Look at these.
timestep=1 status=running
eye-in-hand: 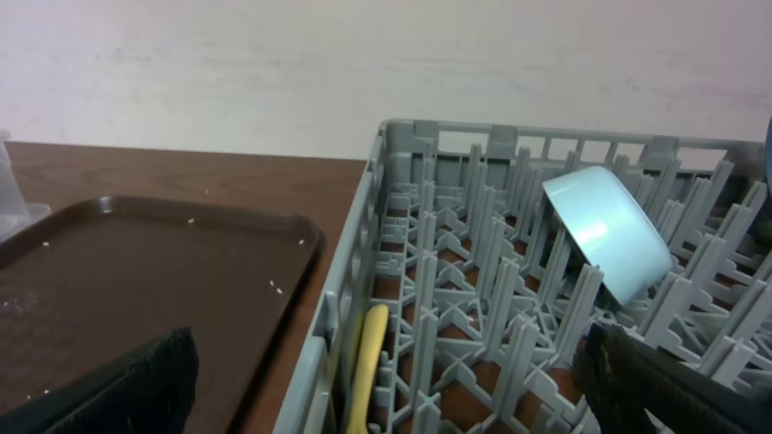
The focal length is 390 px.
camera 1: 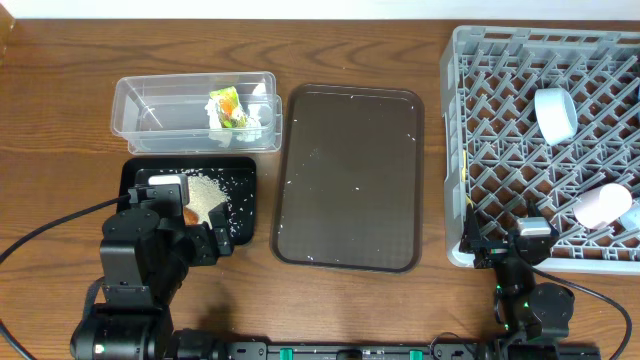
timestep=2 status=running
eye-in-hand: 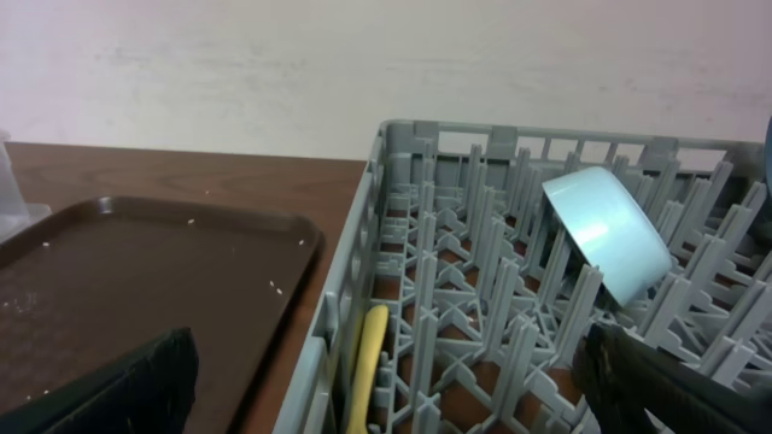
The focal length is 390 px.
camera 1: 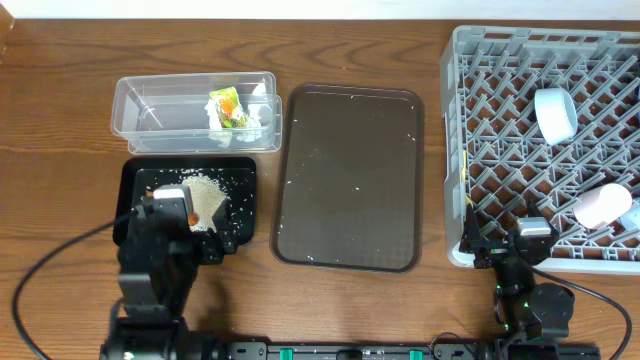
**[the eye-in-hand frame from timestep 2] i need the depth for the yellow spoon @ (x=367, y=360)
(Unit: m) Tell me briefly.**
Depth: 0.261 meters.

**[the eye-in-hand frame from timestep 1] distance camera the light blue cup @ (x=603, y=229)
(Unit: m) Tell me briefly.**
Roughly 0.279 meters.

